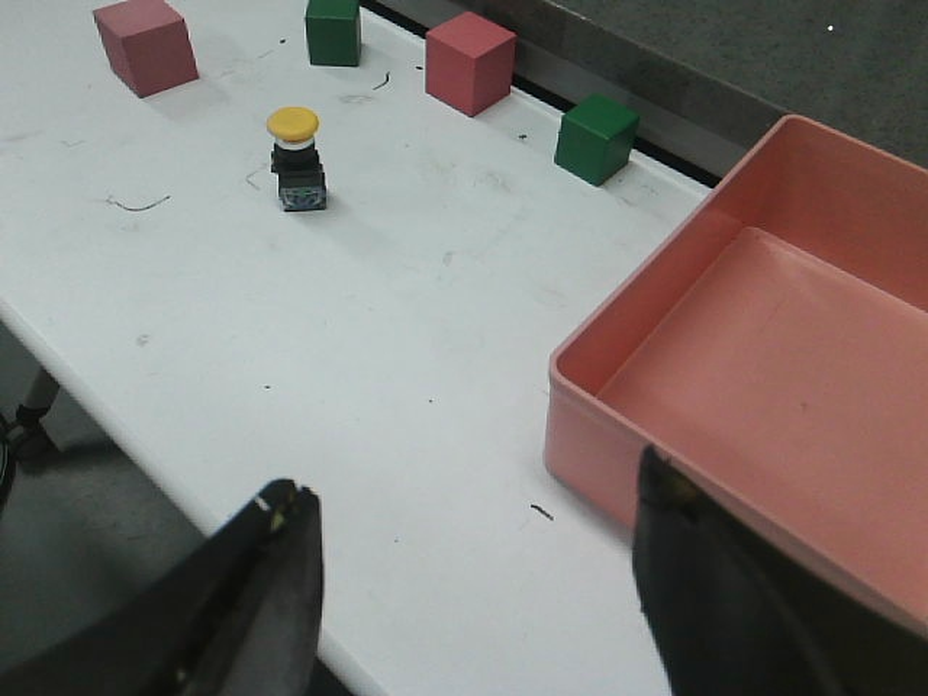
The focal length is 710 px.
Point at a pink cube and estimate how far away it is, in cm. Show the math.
Pixel: (469, 50)
Endpoints: (427, 63), (514, 63)
Size in pixels = 514 − 427 = 87 px
Actual size ≈ 8.1 cm
Depth = focal length × actual size ÷ size in pixels = 710 × 8.1 ÷ 87 = 66.1 cm
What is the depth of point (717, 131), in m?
0.59
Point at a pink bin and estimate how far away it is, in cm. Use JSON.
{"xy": [761, 351], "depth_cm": 50.7}
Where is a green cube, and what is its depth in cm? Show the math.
Pixel: (598, 129)
Endpoints: (577, 174), (613, 102)
Size in pixels = √((613 − 577)² + (174 − 102)²) = 80 px
Actual size ≈ 6.6 cm
Depth = focal length × actual size ÷ size in pixels = 710 × 6.6 ÷ 80 = 58.6 cm
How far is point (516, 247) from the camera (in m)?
0.57
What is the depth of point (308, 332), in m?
0.50
